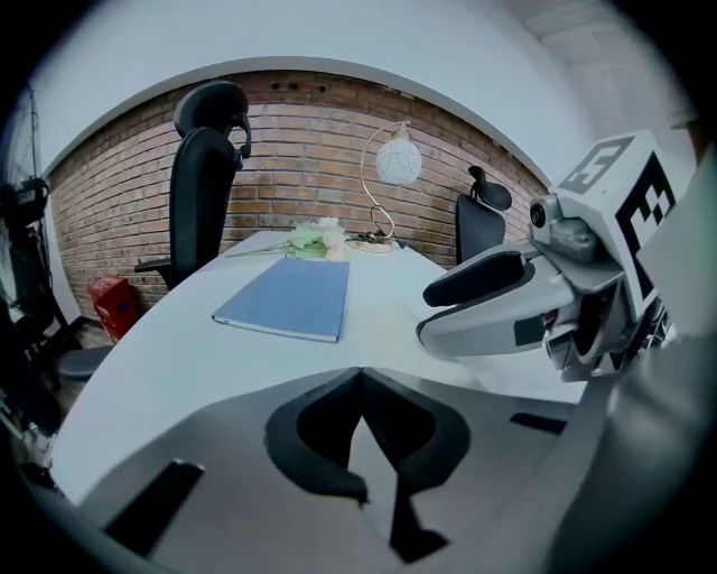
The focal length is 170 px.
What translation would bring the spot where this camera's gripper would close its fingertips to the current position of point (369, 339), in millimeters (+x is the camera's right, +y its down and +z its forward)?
(1, 4, 69)

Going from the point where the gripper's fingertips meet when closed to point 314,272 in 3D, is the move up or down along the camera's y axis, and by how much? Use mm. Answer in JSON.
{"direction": "up", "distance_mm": 76}

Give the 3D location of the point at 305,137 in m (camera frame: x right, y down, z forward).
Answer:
(-0.223, -0.596, 0.529)

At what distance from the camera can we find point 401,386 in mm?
78

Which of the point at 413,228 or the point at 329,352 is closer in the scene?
the point at 329,352

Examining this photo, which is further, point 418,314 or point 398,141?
point 398,141

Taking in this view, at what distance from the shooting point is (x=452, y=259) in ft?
3.13

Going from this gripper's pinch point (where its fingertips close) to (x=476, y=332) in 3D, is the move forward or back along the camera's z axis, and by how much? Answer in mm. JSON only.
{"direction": "back", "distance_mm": 29}

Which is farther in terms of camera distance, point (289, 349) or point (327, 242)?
point (327, 242)

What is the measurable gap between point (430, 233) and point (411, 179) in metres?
0.48

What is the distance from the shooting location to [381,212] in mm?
743

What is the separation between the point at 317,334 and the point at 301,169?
0.70 metres

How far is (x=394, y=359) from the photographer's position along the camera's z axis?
0.514 ft

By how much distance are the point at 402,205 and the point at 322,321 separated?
29.40 inches

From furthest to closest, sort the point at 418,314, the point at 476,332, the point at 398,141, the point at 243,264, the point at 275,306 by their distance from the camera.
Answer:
the point at 398,141 > the point at 243,264 > the point at 418,314 > the point at 275,306 > the point at 476,332

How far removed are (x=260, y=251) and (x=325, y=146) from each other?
527 millimetres

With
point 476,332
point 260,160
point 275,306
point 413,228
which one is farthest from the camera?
point 413,228

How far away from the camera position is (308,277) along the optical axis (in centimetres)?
26.9

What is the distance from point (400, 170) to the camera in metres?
0.40

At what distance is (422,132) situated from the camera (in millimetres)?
598

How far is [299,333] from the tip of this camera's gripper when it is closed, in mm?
86

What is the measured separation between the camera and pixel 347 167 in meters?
0.62

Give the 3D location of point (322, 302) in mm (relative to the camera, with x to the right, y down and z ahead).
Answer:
(-50, 21, 212)

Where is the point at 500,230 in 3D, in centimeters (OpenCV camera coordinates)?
(74.9, -30.1, 73.6)

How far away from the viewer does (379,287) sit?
0.30 metres

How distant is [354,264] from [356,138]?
59.2 cm

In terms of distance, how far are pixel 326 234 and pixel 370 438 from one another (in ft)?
1.15
